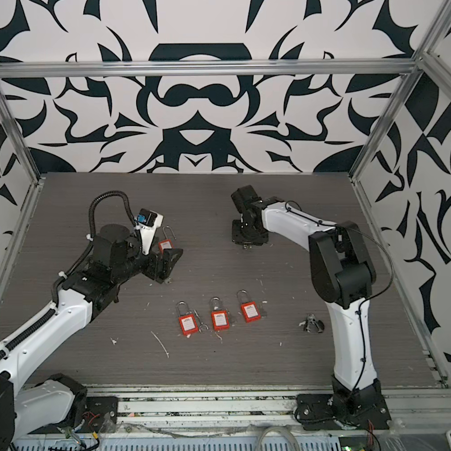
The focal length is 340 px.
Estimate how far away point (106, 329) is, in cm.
87.8
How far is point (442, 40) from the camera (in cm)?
88.5
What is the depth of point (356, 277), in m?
0.593
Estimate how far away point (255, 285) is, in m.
0.967
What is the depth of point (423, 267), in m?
0.946
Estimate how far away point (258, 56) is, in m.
0.961
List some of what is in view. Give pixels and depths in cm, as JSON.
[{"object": "coiled clear cable", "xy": [257, 448], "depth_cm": 70.5}, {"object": "bunch of keys", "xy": [319, 325], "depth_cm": 86.8}]
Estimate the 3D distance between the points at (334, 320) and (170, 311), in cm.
42.6
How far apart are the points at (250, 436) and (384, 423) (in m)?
0.292
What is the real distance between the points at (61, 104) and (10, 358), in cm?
83.8
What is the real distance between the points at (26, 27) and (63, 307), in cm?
75.5
